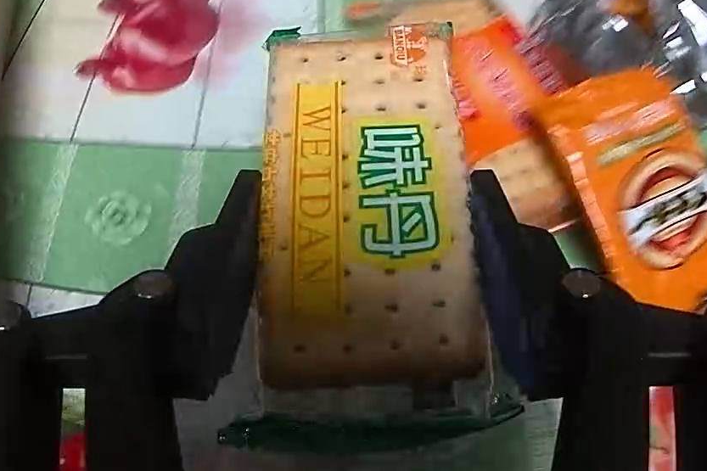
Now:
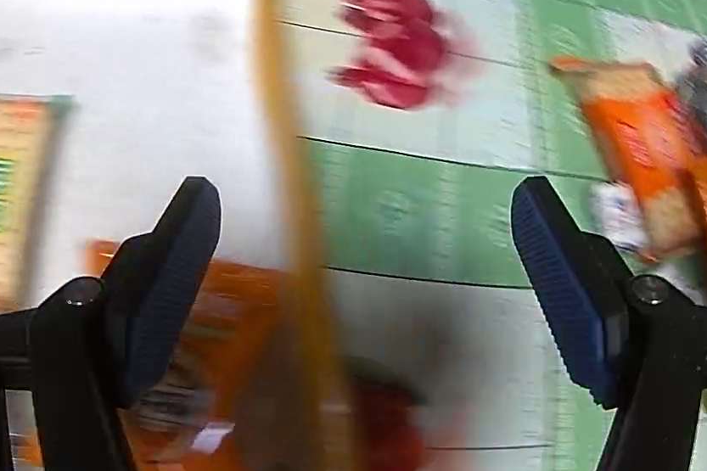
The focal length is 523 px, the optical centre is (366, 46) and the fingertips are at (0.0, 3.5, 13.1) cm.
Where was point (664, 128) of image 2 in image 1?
[501, 64]
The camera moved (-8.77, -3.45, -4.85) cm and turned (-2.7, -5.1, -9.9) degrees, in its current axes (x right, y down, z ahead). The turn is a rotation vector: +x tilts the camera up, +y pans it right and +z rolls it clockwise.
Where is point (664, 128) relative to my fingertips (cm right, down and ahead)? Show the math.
Same point in image 1: (501, 64)
Lens distortion: too large to triangulate
Estimated depth ≈ 23.7 cm
Right of the camera ≈ 15.5 cm
Down from the camera ≈ 4.3 cm
Offset = (right, down, depth) − fingertips = (15.5, 4.3, 23.7) − (0.0, 3.5, 13.1) = (15.5, 0.8, 10.6) cm
Between the fingers? no
